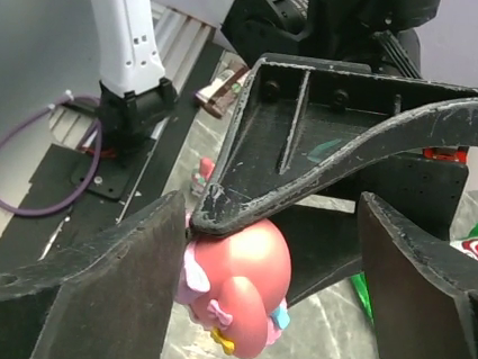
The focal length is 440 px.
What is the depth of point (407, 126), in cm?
16.8
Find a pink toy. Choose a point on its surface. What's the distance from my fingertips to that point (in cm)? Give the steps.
Where the fingertips would meet: pixel (271, 203), depth: about 14.9 cm
Pink toy: pixel (235, 279), depth: about 14.1 cm
Ahead = object depth - fingertip depth = 14.1 - 14.9 = -0.8 cm
Right of the fingertips: about -1.1 cm
Down from the fingertips: about 2.3 cm
Distance = sqrt(ahead^2 + right^2 + down^2) = sqrt((-0.8)^2 + (-1.1)^2 + 2.3^2) = 2.7 cm
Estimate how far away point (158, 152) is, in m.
0.675
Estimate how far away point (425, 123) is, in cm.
17.0
